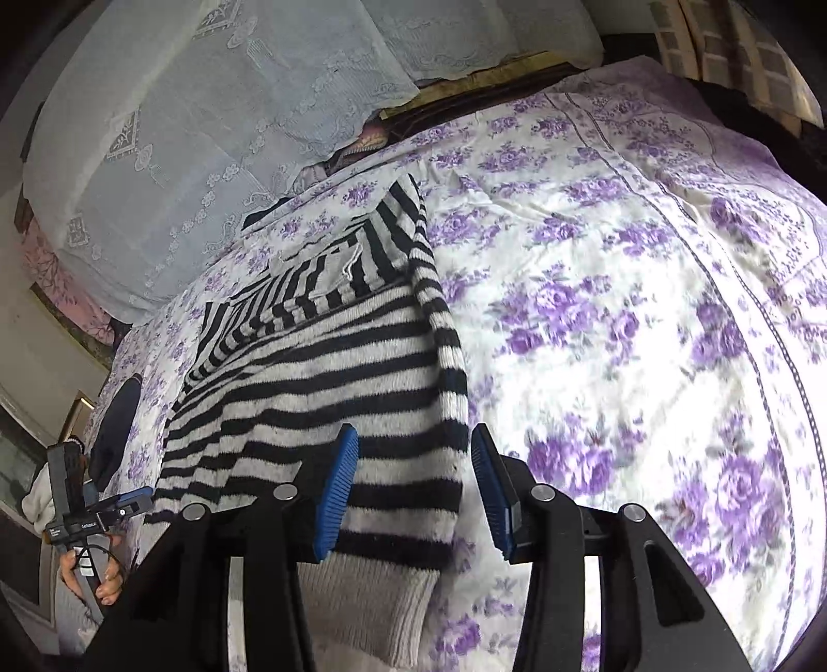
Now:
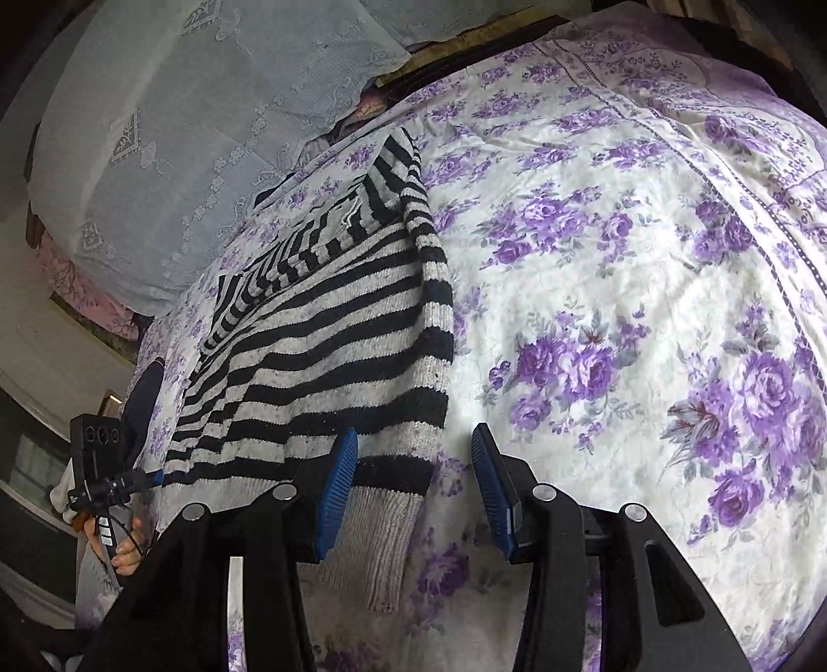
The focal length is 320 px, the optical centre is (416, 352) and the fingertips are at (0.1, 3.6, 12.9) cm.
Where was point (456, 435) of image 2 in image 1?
[469, 518]
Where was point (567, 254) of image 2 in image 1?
[577, 351]
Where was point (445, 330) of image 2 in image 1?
[462, 422]
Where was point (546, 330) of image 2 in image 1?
[555, 429]
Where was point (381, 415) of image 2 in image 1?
[396, 493]
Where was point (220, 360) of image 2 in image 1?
[211, 402]
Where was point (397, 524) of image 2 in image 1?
[417, 596]
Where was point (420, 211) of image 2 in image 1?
[431, 280]
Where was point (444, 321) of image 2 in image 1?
[461, 413]
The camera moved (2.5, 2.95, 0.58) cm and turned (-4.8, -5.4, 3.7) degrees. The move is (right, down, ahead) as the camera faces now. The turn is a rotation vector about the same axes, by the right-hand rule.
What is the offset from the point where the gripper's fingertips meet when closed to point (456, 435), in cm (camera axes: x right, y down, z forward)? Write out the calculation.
Match in image 1: (469, 518)
Lens distortion: too large to triangulate
Depth ≈ 12.5 cm
Right of the camera = (x − centre x) × depth / focal length = (456 − 416) × 12.5 / 320 = 1.6 cm
Down from the camera = (y − centre y) × depth / focal length = (435 − 352) × 12.5 / 320 = 3.2 cm
Offset = (right, down, depth) − fingertips = (1.6, 3.2, 12.5) − (0.1, 3.6, 12.9) = (1.5, -0.4, -0.4) cm
Between the fingers? yes
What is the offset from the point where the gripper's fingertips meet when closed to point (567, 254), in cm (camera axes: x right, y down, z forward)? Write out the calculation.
Match in image 1: (577, 351)
Lens distortion: too large to triangulate
Depth ≈ 14.1 cm
Right of the camera ≈ 7.5 cm
Down from the camera ≈ -4.9 cm
Offset = (right, down, depth) − fingertips = (7.5, -4.9, 14.1) − (0.1, 3.6, 12.9) = (7.4, -8.5, 1.2) cm
Between the fingers? no
